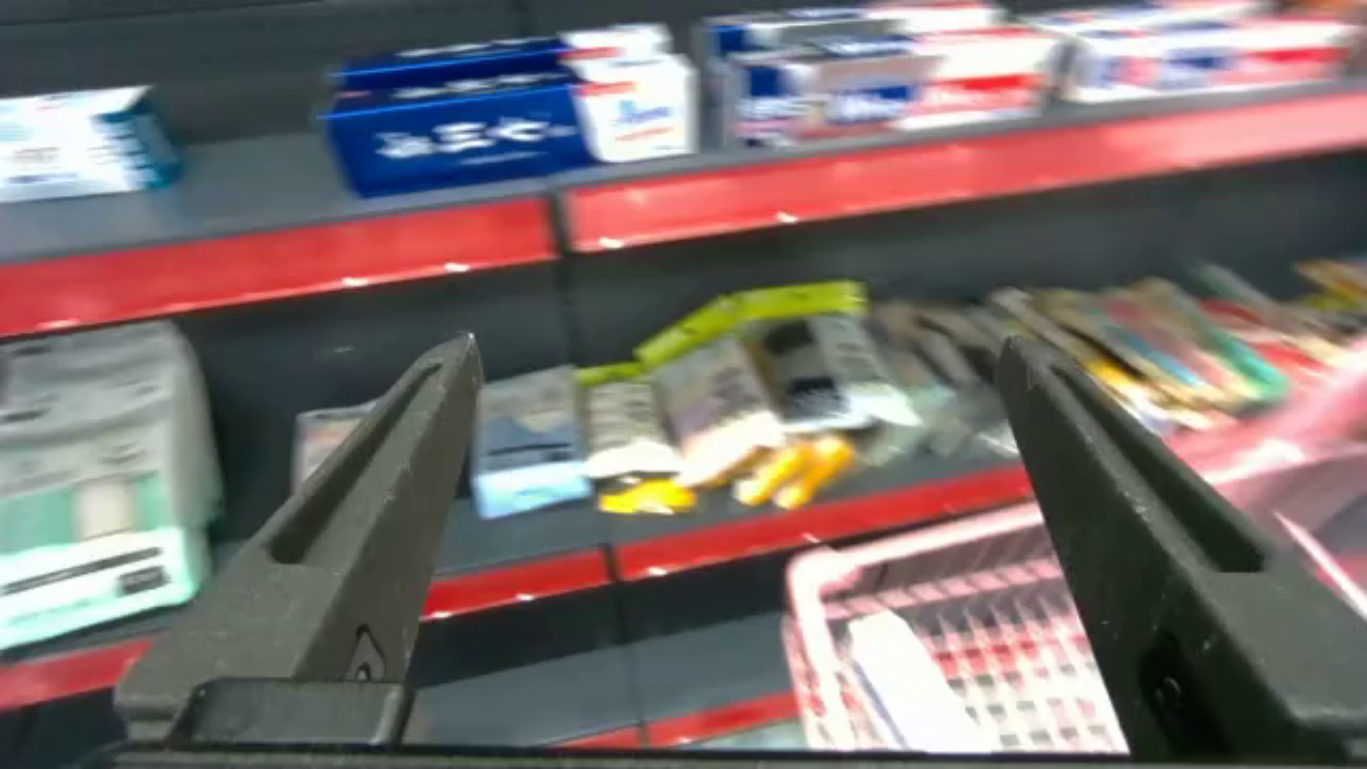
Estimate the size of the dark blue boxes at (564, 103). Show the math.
Physical size ≈ 22.6 cm
Edges: (328, 131), (695, 89)
Size in pixels = √((695 − 328)² + (131 − 89)²) = 369 px
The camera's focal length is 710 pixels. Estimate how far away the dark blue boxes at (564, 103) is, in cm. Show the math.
Depth = focal length × physical size / size in pixels = 710 × 22.6 / 369 = 43.5 cm
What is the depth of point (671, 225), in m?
0.466
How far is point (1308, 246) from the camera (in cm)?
104.6
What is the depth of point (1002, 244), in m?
0.955
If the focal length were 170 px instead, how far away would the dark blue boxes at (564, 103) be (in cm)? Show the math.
Depth = focal length × physical size / size in pixels = 170 × 22.6 / 369 = 10.4 cm
